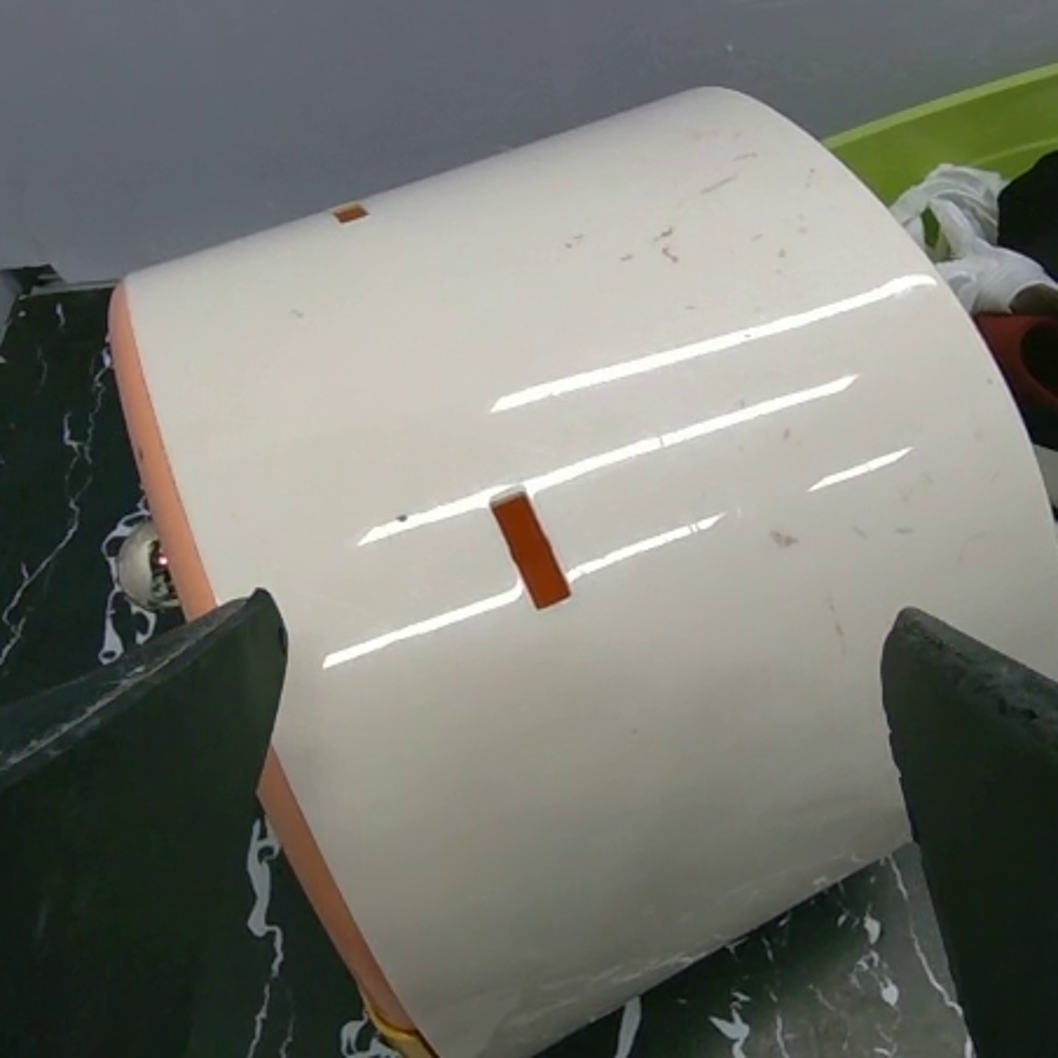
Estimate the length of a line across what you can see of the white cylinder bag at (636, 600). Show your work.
Real span ≈ 19.7 cm
Edge pixels: (465, 168), (763, 919)
Apparent span = √((763 - 465)² + (919 - 168)²) = 808 px
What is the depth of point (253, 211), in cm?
61.1
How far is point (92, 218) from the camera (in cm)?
60.9
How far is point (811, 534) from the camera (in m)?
0.200
